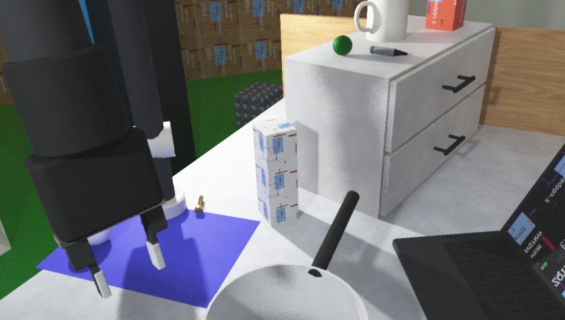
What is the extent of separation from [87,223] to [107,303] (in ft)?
1.519

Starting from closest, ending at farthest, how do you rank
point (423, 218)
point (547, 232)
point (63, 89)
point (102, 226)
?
point (63, 89) < point (102, 226) < point (547, 232) < point (423, 218)

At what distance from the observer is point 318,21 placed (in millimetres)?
1400

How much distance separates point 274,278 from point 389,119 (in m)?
0.361

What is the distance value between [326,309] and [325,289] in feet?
0.116

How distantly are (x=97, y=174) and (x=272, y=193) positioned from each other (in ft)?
1.819

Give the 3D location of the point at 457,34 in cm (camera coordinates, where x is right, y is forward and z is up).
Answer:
(40.1, 104.1, 28.6)

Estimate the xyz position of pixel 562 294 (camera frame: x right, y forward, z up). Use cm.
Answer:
(42.7, 69.6, -20.5)

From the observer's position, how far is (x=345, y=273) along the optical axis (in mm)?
783

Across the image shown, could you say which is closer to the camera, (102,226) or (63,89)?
(63,89)

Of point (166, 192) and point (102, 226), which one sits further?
point (166, 192)

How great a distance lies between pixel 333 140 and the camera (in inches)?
36.04

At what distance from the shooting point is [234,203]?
98.6cm

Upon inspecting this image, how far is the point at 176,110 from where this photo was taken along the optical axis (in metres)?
2.220

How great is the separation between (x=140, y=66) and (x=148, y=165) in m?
0.474

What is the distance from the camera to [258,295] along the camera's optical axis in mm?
651

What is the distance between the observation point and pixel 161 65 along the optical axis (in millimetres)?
2070

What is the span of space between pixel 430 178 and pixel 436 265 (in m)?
0.316

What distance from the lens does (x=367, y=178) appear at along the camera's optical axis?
897 millimetres

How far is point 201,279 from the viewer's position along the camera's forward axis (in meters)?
0.780

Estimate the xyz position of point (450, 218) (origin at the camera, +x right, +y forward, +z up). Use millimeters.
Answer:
(338, 914, -117)

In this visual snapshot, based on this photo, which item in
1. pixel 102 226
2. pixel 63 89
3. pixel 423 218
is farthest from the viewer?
pixel 423 218
